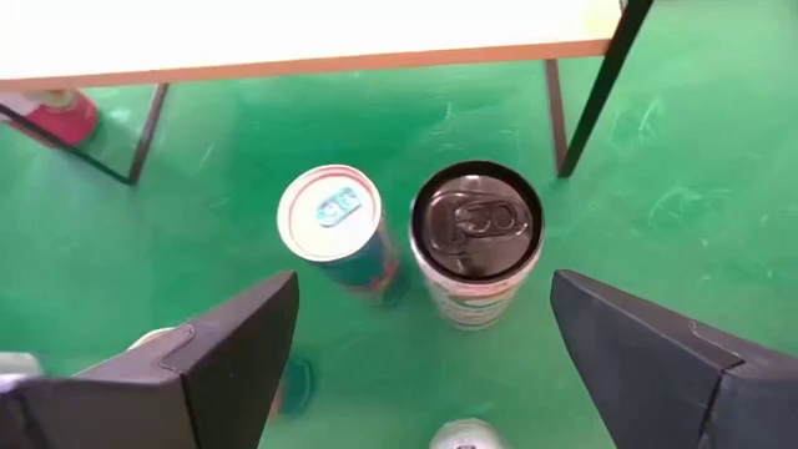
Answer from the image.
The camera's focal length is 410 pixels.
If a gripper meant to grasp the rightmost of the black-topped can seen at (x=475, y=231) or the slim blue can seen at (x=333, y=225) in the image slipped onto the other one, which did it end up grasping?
the slim blue can

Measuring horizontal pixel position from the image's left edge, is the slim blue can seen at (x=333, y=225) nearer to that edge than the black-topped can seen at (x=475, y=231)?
yes

